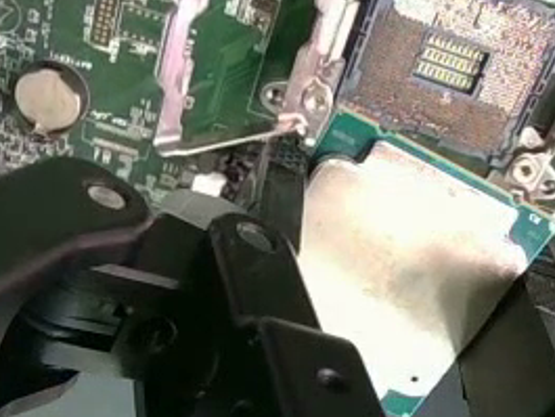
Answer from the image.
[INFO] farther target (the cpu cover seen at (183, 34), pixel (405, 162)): The cpu cover seen at (183, 34)
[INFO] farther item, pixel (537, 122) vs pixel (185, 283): Pixel (537, 122)
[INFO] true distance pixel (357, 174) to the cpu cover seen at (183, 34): 3 inches
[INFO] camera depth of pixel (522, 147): 10 inches
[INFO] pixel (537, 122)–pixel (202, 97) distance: 4 inches
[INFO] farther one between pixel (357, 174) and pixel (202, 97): Pixel (202, 97)
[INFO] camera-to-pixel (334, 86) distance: 10 inches
